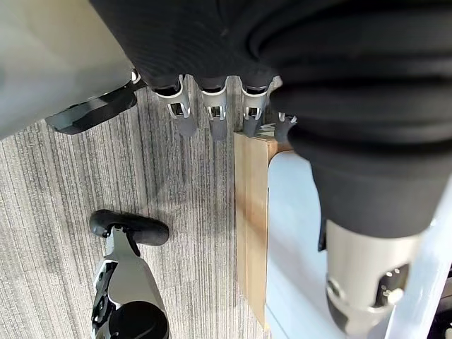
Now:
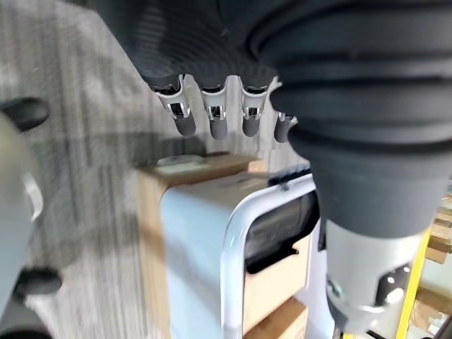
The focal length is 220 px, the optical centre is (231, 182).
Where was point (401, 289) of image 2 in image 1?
on the gripper
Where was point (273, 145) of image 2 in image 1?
hidden
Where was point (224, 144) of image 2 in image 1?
hidden
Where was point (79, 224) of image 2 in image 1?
[186, 184]
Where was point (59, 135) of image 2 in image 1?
hidden
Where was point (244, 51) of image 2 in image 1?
on the gripper
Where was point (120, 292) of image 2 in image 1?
[215, 257]
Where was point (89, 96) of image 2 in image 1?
hidden
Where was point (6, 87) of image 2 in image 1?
hidden
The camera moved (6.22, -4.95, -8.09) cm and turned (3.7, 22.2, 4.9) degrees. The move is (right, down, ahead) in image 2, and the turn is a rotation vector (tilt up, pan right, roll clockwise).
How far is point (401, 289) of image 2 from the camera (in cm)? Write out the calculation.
In image 1: it moves with the camera, so can't triangulate
Depth ≈ 6.6 cm
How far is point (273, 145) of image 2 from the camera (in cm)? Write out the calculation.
In image 1: hidden, so can't triangulate
Depth ≈ 111.2 cm
